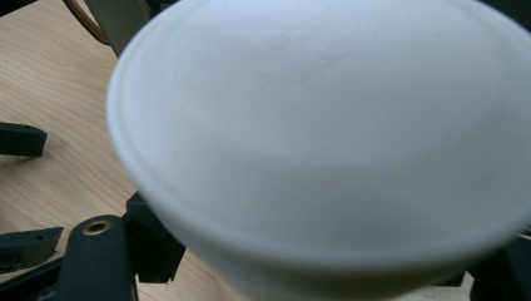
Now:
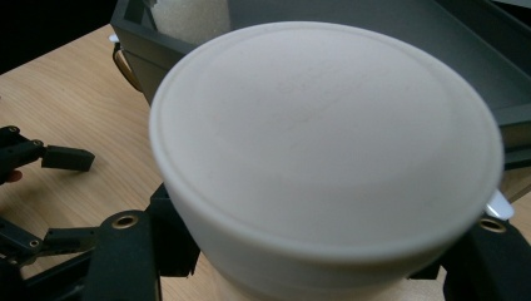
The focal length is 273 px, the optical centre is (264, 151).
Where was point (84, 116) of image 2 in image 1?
[36, 89]
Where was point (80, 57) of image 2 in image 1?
[30, 24]
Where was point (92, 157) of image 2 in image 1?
[43, 136]
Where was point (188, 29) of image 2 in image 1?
out of view
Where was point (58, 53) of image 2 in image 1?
[0, 21]
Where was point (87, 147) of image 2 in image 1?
[39, 126]
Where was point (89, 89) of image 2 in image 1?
[42, 59]
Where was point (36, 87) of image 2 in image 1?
out of view
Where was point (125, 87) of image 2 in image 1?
[89, 53]
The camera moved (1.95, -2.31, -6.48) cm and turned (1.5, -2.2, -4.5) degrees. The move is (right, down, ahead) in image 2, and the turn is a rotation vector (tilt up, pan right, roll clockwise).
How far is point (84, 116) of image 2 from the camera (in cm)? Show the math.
Same point in image 1: (36, 89)
Lens distortion: small
Without the rotation = (36, 89) rotated by (-1.5, 2.2, 4.5) degrees = (60, 82)
Disparity in y = 82 − 116 = -34 px
Pixels from centre = 82 − 151 = -69 px
Depth = (focal length × move down − pixels from centre × move ahead) / disparity = (273 × (-2.31) − (-69) × (-6.48)) / (-34) = (-630.63 − 447.12) / (-34) = -1077.75 / (-34) = 31.7 cm
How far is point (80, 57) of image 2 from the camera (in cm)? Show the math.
Same point in image 1: (30, 24)
Lens distortion: small
Without the rotation = (30, 24) rotated by (-1.5, 2.2, 4.5) degrees = (60, 20)
Disparity in y = 20 − 57 = -37 px
Pixels from centre = 20 − 151 = -131 px
Depth = (focal length × move down − pixels from centre × move ahead) / disparity = (273 × (-2.31) − (-131) × (-6.48)) / (-37) = (-630.63 − 848.88) / (-37) = -1479.51 / (-37) = 40.0 cm
